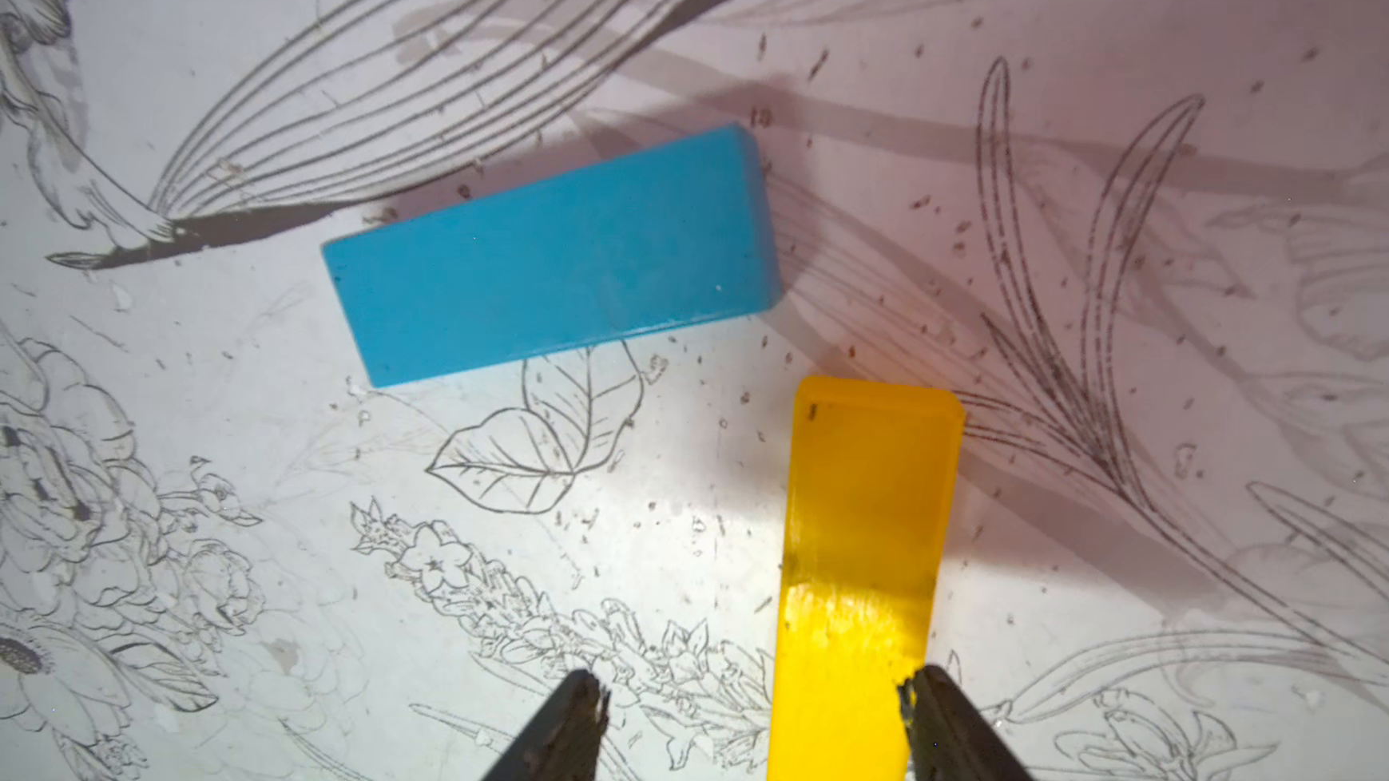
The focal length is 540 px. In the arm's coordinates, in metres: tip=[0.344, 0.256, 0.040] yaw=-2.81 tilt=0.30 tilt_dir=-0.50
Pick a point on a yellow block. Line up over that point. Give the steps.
Yellow block: pixel (864, 589)
Going straight down, the gripper lands at: (773, 647)
Error right in the picture ≈ 0.018 m
Error up in the picture ≈ 0.015 m
Picture right, in the arm's axes = (cos(yaw), sin(yaw)) = (cos(-2.81), sin(-2.81)) = (-0.946, -0.326)
Picture up, in the arm's axes = (-sin(yaw), cos(yaw)) = (0.326, -0.946)
Move = error right · picture right + error up · picture up = 0.018 · (-0.946, -0.326) + 0.015 · (0.326, -0.946) = (-0.012, -0.020) m
Goal = tip + move = (0.344, 0.256) + (-0.012, -0.020) = (0.332, 0.236) m
Length of the move = √((-0.012)² + (-0.020)²) = 0.023 m
Lined up before the move (within 0.02 m)? 0.023 ≥ 0.02, so no
